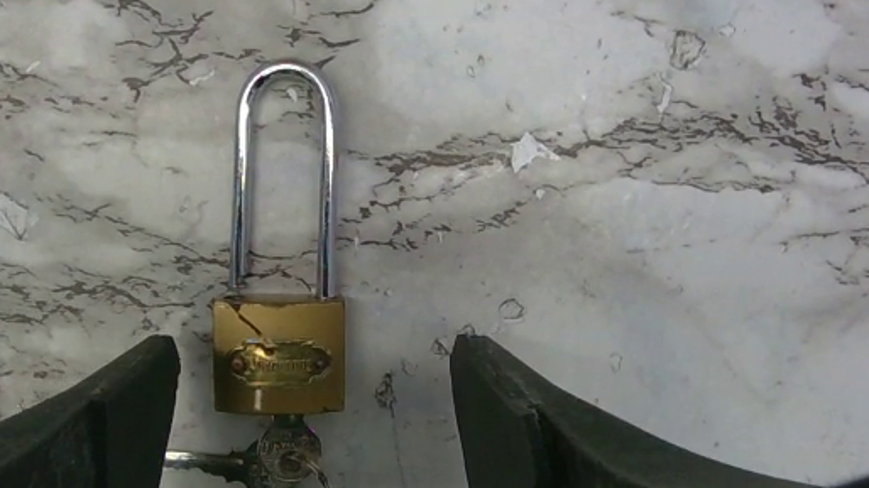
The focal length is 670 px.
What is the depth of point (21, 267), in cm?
15.9
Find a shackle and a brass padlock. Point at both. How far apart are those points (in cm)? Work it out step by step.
Shackle: at (267, 73), depth: about 15.1 cm
Brass padlock: at (279, 343), depth: about 14.9 cm
Offset in the image plane: about 6.1 cm
Depth offset = 15.1 - 14.9 = 0.2 cm
Straight-line distance = sqrt(offset in the image plane^2 + depth offset^2) = sqrt(6.1^2 + 0.2^2) = 6.1 cm
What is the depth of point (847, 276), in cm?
15.7
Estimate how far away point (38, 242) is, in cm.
15.8
